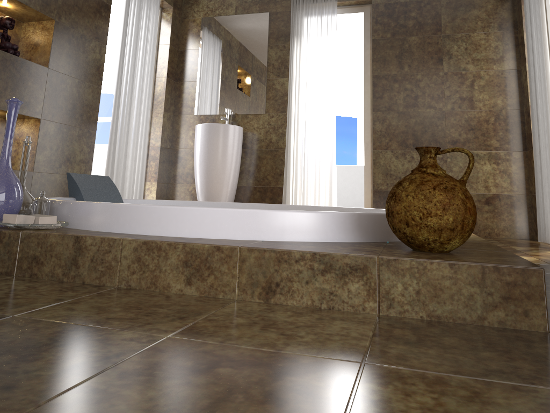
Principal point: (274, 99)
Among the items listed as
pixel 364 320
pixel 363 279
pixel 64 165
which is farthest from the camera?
pixel 64 165

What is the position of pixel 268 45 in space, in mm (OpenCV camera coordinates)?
(-69, -556, 4768)

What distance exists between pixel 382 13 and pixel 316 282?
3772 millimetres

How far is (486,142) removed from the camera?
399 centimetres

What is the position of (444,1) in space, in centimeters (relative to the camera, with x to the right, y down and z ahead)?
(159, -91, 435)

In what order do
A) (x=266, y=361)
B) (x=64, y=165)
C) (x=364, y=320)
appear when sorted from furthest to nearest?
(x=64, y=165)
(x=364, y=320)
(x=266, y=361)

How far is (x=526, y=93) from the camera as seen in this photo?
3860mm

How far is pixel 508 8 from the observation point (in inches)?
164

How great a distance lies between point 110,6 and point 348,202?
4.36 meters

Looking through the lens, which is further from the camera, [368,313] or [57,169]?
[57,169]

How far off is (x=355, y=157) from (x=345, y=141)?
833 millimetres

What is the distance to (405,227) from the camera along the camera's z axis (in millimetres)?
1162

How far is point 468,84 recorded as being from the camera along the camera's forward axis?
4136 mm

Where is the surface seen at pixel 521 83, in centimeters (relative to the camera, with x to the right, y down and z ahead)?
(213, -14, 401)

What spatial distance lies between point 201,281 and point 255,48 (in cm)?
377

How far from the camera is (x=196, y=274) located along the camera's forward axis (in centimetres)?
116

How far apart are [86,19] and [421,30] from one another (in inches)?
116

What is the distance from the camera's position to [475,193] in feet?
12.9

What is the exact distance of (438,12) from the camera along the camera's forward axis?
4347mm

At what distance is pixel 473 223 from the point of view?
1155 millimetres

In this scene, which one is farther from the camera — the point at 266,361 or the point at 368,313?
the point at 368,313

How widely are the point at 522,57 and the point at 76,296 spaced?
3.95 m

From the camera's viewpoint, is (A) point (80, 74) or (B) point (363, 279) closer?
(B) point (363, 279)
